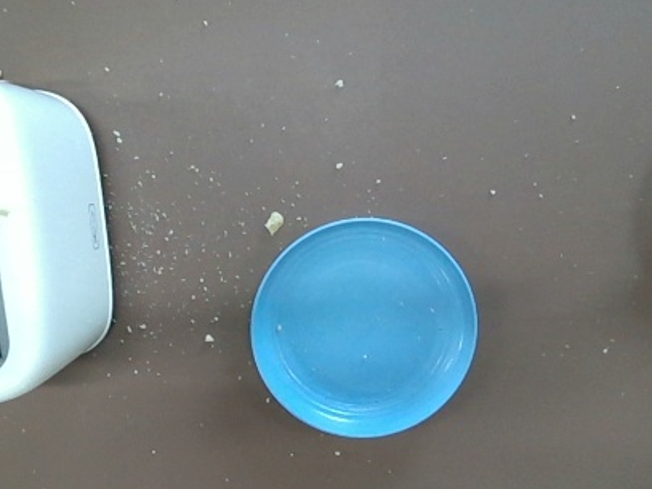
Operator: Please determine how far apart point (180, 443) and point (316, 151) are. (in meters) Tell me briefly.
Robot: The distance separating point (180, 443) and point (316, 151) is roughly 0.299 meters.
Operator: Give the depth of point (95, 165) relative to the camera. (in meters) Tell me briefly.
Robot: In this image, the depth of point (95, 165) is roughly 0.518 meters.
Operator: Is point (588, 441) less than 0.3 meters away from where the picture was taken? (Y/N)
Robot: N
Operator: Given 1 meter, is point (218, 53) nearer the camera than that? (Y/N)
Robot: Y
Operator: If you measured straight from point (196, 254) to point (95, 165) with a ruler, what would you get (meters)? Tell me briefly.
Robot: Point (196, 254) and point (95, 165) are 0.114 meters apart.
